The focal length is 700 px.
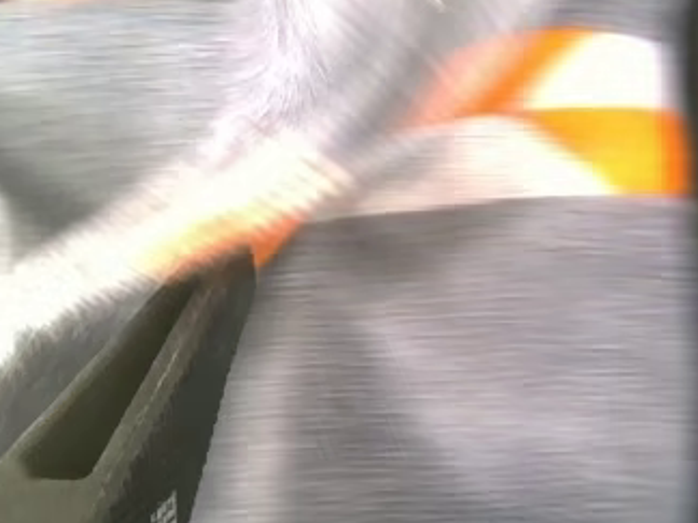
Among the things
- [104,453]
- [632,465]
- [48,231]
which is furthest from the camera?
[48,231]

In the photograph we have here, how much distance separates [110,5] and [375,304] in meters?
0.086

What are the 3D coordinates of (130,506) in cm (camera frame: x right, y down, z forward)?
(-2.5, 2.8, 8.2)

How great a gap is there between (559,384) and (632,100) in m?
0.060

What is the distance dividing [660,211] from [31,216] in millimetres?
133

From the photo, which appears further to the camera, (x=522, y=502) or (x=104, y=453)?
(x=522, y=502)

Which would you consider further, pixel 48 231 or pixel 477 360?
pixel 48 231

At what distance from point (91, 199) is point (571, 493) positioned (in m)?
0.116

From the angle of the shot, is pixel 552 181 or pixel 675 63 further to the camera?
pixel 675 63

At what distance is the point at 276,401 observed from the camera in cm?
14.2

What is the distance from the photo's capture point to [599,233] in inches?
5.36

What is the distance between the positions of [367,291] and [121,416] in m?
0.061

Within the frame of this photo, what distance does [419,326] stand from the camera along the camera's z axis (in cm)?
14.0

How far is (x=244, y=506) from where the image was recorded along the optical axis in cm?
13.7

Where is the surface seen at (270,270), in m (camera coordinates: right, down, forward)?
(-0.016, 0.002, 0.148)

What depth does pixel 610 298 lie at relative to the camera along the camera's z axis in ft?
0.442

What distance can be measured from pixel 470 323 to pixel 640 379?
0.036 m

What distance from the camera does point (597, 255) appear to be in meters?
0.136

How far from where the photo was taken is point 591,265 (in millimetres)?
136

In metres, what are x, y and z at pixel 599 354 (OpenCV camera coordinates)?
(0.050, 0.018, 0.134)

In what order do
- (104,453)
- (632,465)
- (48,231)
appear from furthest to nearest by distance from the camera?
(48,231) > (632,465) > (104,453)

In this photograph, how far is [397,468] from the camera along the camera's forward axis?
13.5 centimetres

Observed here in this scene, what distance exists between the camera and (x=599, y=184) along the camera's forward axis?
0.450 feet
